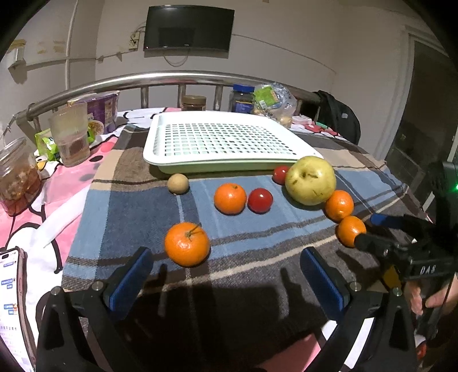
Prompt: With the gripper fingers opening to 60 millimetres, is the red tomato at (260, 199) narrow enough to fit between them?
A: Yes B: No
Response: A

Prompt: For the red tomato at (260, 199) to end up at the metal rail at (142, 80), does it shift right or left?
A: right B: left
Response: B

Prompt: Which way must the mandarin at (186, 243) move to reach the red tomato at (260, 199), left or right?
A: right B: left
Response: A

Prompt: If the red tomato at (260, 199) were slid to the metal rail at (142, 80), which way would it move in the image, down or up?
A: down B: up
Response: B

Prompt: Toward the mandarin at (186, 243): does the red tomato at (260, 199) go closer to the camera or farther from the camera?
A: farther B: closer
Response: B

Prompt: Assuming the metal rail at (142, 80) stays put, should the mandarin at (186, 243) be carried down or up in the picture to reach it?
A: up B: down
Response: A

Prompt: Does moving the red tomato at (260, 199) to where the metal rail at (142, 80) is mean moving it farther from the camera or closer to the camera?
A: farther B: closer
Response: A

